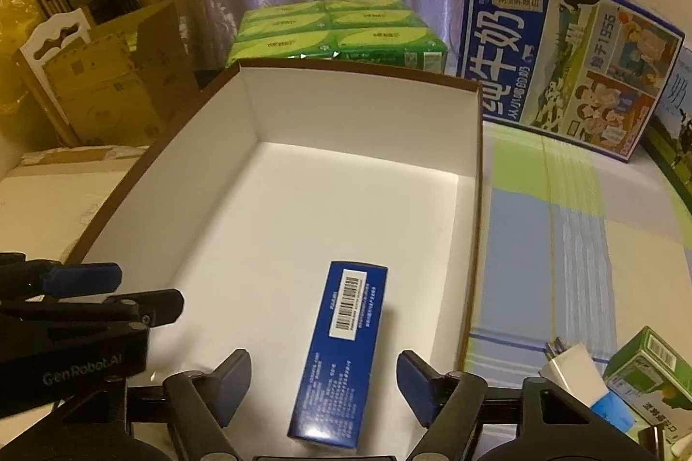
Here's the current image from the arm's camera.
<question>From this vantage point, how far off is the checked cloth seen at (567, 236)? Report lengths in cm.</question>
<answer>Around 29.9 cm.</answer>
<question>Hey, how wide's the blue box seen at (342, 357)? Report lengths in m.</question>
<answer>Looks like 0.037 m.</answer>
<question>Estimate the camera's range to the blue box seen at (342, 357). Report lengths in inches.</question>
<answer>About 7.8 in from the camera.</answer>
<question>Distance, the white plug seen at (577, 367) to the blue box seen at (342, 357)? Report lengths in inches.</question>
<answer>Somewhere around 7.1 in.</answer>
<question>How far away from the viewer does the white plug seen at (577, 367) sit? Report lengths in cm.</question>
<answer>Close to 21.2 cm.</answer>
